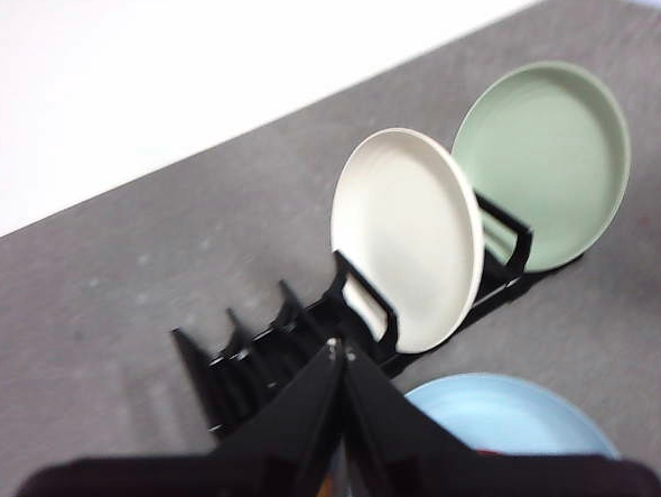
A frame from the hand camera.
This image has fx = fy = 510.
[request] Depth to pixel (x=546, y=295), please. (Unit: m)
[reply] 0.52 metres
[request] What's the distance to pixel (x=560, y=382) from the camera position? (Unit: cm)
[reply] 45 centimetres
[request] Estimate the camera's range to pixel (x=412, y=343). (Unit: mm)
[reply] 461 millimetres
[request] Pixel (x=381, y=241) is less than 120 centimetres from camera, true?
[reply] Yes
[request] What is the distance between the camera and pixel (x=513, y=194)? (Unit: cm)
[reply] 54 centimetres
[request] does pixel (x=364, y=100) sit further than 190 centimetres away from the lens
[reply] No
